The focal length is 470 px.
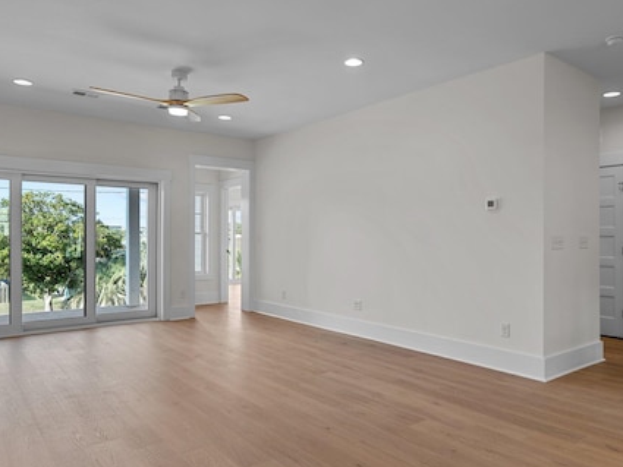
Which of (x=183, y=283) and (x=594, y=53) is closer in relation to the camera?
(x=594, y=53)

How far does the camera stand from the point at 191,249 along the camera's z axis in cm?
710

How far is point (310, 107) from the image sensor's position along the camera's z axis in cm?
576

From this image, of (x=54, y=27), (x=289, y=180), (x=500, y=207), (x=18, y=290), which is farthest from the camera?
(x=289, y=180)

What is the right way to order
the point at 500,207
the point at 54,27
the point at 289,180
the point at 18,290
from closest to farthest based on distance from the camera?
the point at 54,27, the point at 500,207, the point at 18,290, the point at 289,180

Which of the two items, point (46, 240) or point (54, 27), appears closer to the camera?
point (54, 27)

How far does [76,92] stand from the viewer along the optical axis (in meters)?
5.25

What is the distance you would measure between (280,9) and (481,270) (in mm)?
2907

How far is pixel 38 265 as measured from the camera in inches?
242

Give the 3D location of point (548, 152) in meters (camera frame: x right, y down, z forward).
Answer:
(2.08, -0.70, 3.97)

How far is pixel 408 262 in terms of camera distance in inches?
203

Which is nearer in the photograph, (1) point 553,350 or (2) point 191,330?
(1) point 553,350

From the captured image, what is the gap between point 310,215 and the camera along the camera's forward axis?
262 inches

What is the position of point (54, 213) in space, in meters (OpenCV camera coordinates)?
(-3.33, -0.27, 6.26)

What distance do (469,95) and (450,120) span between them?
12.1 inches

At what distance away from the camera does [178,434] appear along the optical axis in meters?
2.94

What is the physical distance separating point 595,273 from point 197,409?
152 inches

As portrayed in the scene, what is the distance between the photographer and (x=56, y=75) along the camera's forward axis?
4696 millimetres

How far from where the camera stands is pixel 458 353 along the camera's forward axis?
4576 millimetres

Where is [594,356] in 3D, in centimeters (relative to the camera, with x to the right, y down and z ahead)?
(276, 120, 439)

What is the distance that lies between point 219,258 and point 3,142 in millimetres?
3934

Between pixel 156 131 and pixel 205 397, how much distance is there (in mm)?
4467

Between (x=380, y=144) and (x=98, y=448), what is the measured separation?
4133mm
